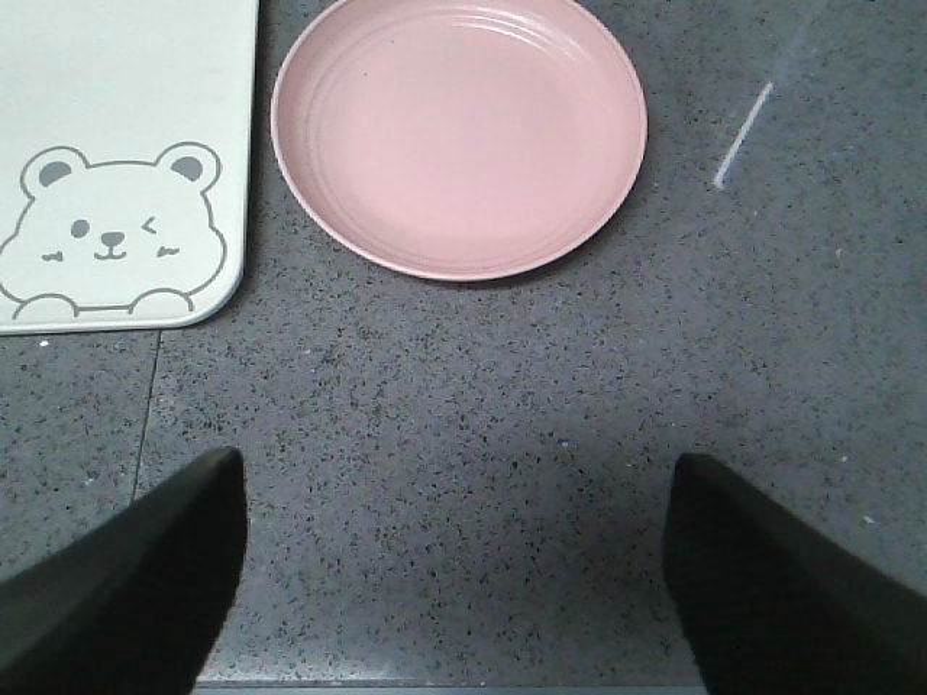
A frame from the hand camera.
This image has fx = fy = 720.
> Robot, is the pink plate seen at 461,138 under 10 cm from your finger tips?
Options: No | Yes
No
